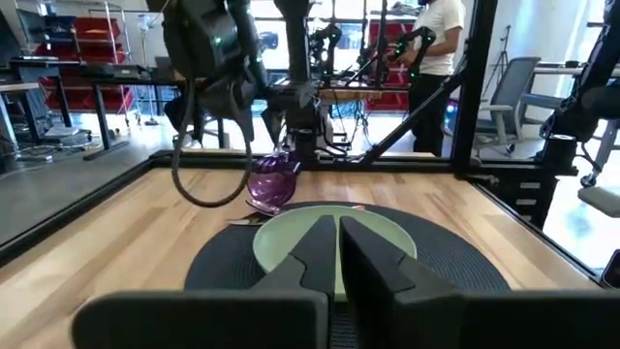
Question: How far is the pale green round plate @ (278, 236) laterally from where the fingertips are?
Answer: 5.9 centimetres left.

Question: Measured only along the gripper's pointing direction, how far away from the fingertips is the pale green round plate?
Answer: About 28.7 centimetres.

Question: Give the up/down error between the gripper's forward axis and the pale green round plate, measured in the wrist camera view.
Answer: 17.0 centimetres down.

